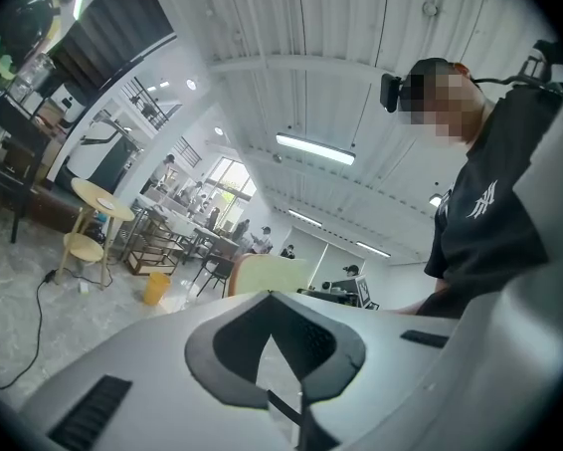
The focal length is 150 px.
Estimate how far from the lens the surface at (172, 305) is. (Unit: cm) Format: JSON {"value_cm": 142}
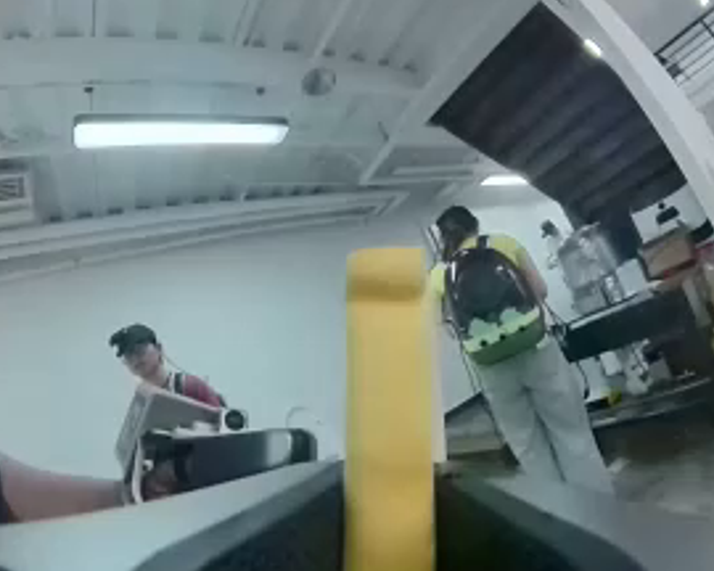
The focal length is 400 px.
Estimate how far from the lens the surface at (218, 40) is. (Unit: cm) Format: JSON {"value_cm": 184}
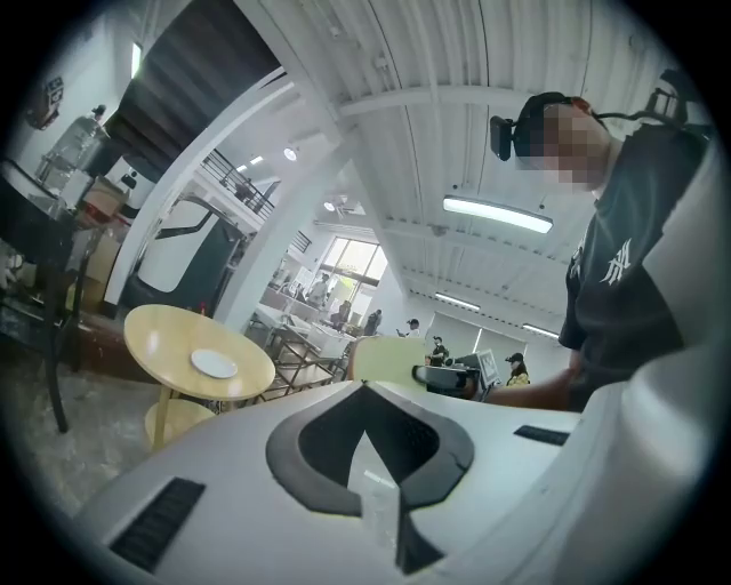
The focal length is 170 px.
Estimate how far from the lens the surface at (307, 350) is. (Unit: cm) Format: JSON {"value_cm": 107}
